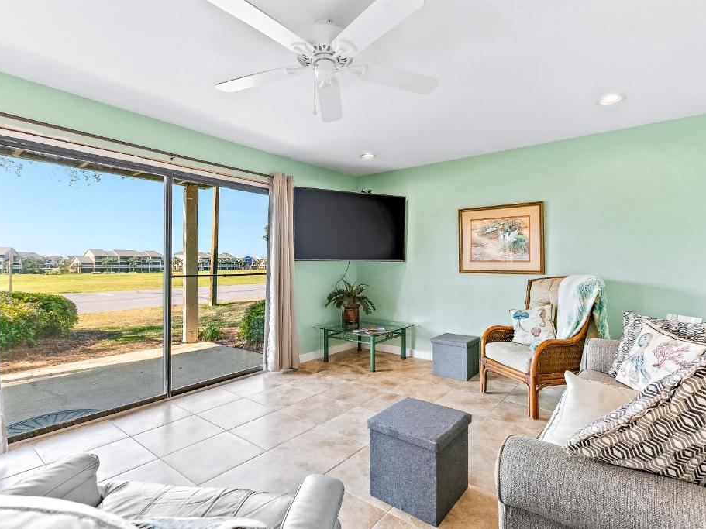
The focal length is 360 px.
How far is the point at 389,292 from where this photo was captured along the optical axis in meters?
4.97

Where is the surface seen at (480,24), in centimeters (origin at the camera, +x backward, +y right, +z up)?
(-185, 66, 125)

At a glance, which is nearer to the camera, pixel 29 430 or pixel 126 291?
pixel 29 430

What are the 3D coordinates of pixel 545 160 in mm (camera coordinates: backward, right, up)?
(-3725, 2010, 1086)

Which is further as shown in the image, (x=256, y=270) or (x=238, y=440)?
(x=256, y=270)

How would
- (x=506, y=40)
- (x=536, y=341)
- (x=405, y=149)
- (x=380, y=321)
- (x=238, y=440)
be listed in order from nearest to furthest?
(x=506, y=40)
(x=238, y=440)
(x=536, y=341)
(x=405, y=149)
(x=380, y=321)

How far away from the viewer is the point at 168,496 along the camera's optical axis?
1.22 m

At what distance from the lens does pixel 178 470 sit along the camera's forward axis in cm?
217

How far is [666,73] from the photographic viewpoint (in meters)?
2.34

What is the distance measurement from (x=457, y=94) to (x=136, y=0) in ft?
6.66

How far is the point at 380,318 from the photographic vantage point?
16.6 ft

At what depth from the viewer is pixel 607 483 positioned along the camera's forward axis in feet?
3.29

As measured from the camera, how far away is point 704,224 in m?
2.99

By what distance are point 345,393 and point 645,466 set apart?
104 inches

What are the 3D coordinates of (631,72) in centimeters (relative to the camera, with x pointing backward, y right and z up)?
(-233, 183, 126)

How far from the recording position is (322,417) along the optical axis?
2900 mm

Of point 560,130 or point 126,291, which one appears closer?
point 560,130

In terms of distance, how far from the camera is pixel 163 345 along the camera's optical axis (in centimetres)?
323

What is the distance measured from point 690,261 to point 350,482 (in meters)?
3.32

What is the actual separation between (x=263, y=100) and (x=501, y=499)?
2840 mm

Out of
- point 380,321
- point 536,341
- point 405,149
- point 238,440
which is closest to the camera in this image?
point 238,440

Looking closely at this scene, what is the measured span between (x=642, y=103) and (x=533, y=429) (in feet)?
8.70

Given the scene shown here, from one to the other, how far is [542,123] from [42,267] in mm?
4650
